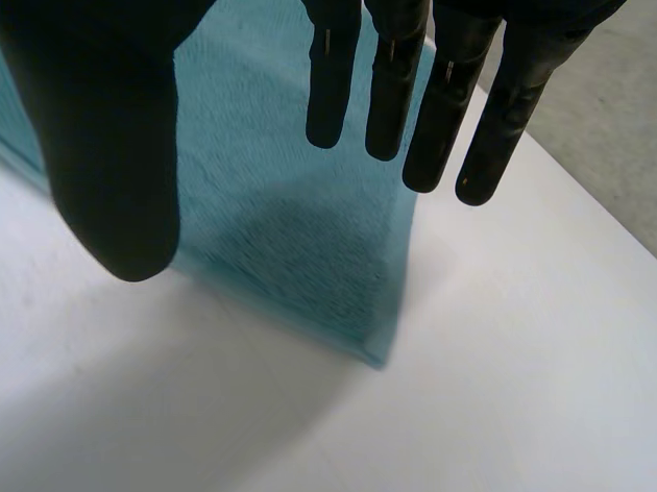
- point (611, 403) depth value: 279 millimeters
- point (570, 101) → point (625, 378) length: 374 millimeters
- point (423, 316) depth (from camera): 252 millimeters
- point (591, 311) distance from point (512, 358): 147 millimeters
